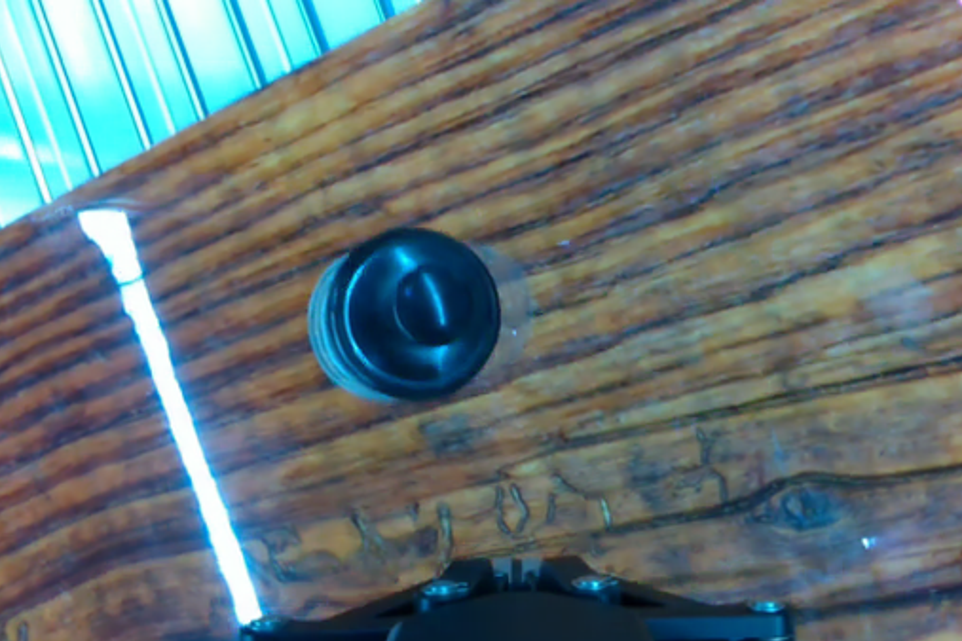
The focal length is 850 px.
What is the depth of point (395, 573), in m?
0.458
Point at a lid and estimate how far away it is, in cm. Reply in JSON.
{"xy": [412, 300], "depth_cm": 28.1}
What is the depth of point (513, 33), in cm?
40.5
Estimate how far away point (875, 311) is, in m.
0.368
